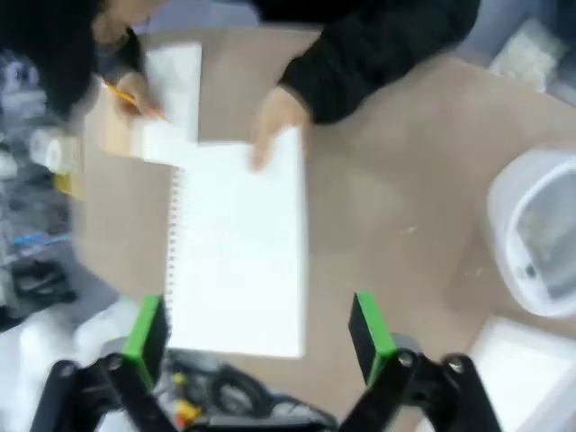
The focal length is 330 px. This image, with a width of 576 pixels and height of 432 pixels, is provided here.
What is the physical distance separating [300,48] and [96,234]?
2.047 ft

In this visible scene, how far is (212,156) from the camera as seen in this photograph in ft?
1.091

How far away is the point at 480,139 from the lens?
1.100 feet

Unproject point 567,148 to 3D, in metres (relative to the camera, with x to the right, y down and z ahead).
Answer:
(0.339, -0.092, 0.285)

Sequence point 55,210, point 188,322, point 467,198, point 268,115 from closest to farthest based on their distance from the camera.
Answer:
point 188,322 → point 268,115 → point 467,198 → point 55,210

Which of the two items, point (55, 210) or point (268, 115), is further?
point (55, 210)

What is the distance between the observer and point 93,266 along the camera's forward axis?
746 mm

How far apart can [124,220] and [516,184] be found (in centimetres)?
67.8

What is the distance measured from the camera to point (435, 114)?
351 millimetres

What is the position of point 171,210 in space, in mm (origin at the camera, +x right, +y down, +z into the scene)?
(-211, -25, 567)

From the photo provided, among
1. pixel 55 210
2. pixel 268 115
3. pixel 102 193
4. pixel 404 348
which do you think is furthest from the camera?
pixel 55 210

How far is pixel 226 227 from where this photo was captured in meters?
0.306

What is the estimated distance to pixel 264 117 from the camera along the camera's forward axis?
1.049ft

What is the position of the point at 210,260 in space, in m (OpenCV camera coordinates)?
(-0.073, 0.034, 0.300)

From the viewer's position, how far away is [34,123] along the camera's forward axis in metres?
1.621

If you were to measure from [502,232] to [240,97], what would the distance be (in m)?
0.383

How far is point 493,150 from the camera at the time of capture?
33.1 centimetres

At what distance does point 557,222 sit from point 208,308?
41.7 cm

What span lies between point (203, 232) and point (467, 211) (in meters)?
0.309

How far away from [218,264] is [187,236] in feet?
0.144

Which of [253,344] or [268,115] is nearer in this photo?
[253,344]

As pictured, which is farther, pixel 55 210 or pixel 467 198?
pixel 55 210

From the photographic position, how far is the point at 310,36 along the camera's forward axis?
0.387 m
